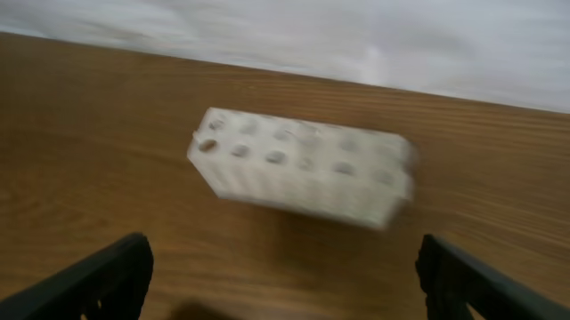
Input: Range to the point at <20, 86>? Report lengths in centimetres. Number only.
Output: 45.2
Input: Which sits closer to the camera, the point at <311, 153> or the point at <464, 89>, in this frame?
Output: point at <311, 153>
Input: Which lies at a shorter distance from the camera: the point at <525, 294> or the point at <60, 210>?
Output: point at <525, 294>
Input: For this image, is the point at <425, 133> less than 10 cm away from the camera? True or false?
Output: false
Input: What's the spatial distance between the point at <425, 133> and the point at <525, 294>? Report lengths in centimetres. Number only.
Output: 31.1
